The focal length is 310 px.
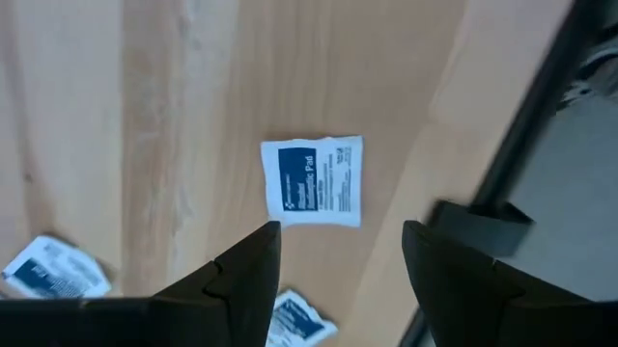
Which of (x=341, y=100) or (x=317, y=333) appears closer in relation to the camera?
(x=341, y=100)

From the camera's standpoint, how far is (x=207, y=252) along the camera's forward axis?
0.173 metres

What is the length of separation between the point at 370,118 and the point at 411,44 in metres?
0.035

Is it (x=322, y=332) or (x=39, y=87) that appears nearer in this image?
(x=39, y=87)

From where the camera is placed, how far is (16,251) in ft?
0.554

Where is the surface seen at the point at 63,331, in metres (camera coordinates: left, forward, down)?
(0.029, 0.036, 0.018)

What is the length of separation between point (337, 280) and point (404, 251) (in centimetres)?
8.8

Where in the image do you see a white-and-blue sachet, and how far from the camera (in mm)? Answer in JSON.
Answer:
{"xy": [313, 180], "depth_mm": 157}

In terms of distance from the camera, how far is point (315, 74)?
0.137 meters

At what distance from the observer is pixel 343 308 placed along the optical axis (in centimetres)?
19.4

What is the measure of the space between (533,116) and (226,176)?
150 mm

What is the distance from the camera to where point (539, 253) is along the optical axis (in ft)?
0.623

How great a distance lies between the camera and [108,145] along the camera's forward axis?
0.480ft

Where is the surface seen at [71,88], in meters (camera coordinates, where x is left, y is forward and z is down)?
(0.105, 0.135, -0.039)

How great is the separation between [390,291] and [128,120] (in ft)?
0.556

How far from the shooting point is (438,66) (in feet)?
0.450

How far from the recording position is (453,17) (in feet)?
0.424
